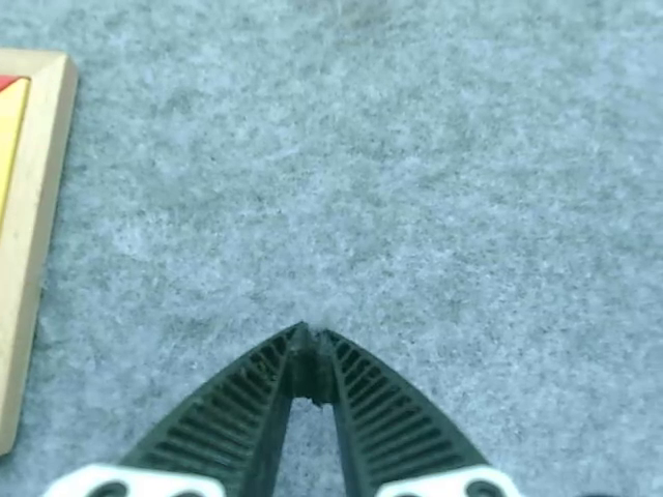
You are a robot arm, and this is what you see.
(1) Am I right that the point at [442, 256] is closer to the camera than the point at [434, 468], or not? (yes/no)
Solution: no
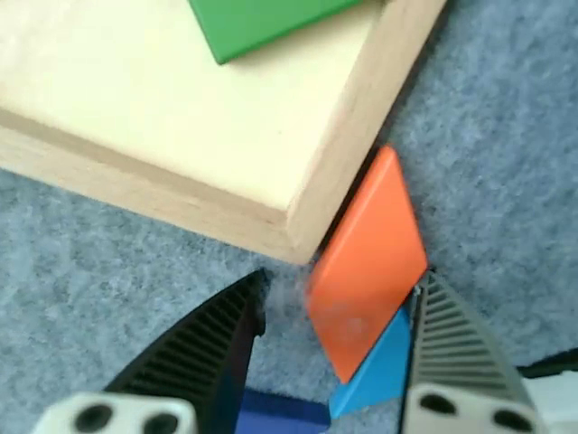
(2) Am I right that the point at [428, 281] is closer to the camera than the point at [13, 99], or not? (yes/no)
Solution: no
